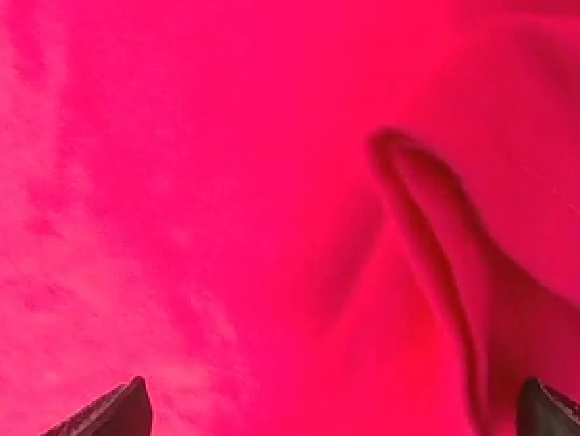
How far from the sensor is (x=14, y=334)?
19.8cm

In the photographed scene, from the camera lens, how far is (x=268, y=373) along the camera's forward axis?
0.548 feet

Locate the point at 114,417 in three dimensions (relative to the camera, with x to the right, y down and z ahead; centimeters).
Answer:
(-2.9, 3.3, 12.5)

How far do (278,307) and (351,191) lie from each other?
3.0 centimetres

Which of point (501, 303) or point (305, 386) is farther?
point (305, 386)

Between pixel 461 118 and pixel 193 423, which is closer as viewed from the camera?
pixel 461 118

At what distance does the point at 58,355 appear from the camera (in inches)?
7.66

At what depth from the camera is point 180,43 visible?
15.3 centimetres

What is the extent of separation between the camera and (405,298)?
153mm

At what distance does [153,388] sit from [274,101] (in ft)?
0.26

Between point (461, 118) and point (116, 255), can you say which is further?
point (116, 255)

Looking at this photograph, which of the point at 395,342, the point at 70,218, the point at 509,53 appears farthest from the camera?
the point at 70,218

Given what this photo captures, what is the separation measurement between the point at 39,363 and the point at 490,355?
11.7cm

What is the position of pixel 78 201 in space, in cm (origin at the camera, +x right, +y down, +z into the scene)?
(-4.8, -0.3, 17.5)

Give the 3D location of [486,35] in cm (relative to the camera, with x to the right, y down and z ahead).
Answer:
(3.4, -3.2, 13.3)

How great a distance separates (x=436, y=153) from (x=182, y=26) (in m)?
0.06

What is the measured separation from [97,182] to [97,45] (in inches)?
1.15

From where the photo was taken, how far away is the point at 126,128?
164 mm

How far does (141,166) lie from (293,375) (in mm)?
56

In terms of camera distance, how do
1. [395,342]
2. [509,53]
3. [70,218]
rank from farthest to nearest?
[70,218] > [395,342] > [509,53]

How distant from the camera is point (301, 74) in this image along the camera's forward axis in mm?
146

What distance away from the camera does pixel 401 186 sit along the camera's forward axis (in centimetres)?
14.6

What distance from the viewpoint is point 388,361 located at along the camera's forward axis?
0.517 feet
